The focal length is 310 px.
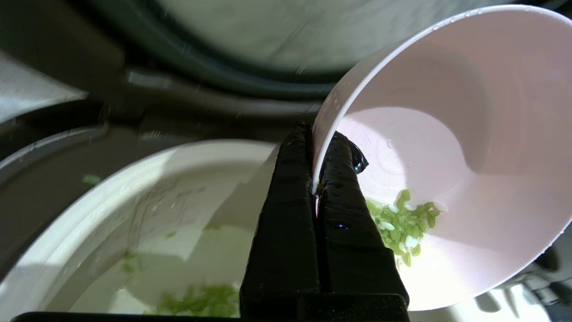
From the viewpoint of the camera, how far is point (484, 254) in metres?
0.15

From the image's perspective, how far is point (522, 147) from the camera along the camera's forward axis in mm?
146

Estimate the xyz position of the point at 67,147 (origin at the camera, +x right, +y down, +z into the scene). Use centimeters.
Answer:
(-10.4, -0.7, 14.5)

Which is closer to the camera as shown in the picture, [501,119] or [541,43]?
[541,43]

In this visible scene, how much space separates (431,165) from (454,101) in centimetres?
3.4

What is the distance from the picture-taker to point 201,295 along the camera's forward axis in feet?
0.76

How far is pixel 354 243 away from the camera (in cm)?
7.9

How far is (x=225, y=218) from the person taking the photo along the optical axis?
251 mm

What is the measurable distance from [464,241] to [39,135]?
0.21m

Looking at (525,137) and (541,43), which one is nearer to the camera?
(541,43)

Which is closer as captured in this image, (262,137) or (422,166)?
(422,166)

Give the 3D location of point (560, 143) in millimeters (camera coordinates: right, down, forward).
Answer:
(118, -8, 134)

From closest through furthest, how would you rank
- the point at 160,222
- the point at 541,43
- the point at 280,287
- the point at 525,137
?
the point at 280,287 → the point at 541,43 → the point at 525,137 → the point at 160,222

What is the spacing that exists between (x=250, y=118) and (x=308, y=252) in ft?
0.43

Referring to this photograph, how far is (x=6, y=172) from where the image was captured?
12.7cm

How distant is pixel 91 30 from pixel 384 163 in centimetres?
13.8

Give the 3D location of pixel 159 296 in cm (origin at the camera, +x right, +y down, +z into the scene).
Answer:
(-8.9, 9.6, 21.7)

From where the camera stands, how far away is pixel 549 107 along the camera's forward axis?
0.13 m

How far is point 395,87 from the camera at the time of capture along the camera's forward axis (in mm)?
147

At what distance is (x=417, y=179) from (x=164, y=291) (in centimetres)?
18.6

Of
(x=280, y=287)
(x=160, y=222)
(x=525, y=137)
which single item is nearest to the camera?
(x=280, y=287)

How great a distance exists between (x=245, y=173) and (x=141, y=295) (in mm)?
110

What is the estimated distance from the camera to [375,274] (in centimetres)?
7.1
